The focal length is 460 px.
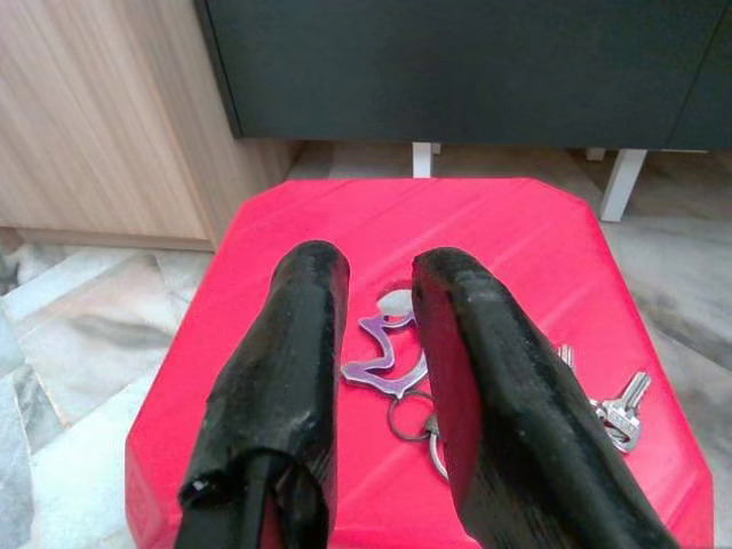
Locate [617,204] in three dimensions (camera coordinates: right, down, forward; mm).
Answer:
(512, -132, 939)

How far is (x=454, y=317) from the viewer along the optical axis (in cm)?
7.1

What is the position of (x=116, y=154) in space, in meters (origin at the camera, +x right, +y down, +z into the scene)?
(-0.434, -0.198, 0.799)

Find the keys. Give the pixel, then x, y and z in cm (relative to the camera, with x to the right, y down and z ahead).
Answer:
(612, 406), at (11.1, 6.2, 20.8)

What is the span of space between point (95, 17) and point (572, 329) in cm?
72.4

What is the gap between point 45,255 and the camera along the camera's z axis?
105.3 centimetres

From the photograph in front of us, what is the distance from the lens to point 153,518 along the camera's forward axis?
0.698 ft

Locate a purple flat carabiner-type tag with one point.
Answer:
[387,356]

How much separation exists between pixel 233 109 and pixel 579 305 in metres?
0.78

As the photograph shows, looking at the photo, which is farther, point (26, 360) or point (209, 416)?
point (26, 360)

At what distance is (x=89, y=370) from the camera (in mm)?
806

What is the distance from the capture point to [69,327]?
0.88m

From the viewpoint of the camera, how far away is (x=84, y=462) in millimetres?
684

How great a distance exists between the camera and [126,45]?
25.71 inches

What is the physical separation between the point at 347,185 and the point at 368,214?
1.73 inches

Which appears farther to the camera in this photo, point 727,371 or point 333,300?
point 727,371

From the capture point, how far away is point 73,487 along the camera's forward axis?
0.66 m

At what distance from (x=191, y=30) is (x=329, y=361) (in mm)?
855

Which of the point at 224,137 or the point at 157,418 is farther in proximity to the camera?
the point at 224,137
